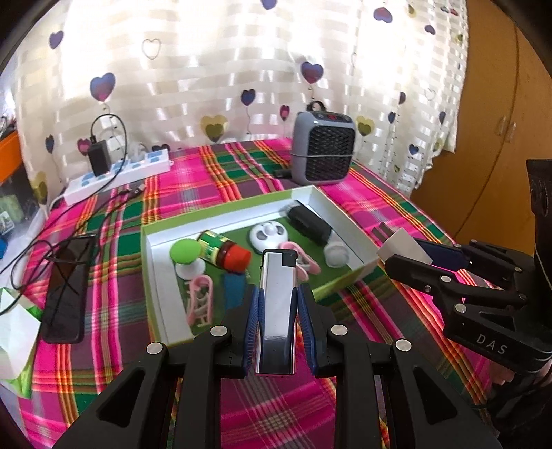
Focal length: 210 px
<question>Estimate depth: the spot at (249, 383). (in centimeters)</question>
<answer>It's roughly 14.3 cm from the lens.</answer>
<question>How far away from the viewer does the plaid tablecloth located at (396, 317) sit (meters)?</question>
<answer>Depth: 0.196 m.</answer>
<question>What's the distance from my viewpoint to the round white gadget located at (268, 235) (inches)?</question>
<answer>9.5 in from the camera.</answer>
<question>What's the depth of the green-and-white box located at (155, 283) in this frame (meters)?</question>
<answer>The depth is 0.197 m.</answer>
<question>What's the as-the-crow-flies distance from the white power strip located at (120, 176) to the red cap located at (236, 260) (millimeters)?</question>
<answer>That's roughly 321 mm.</answer>
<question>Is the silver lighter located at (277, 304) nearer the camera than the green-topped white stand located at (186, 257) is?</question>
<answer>yes</answer>
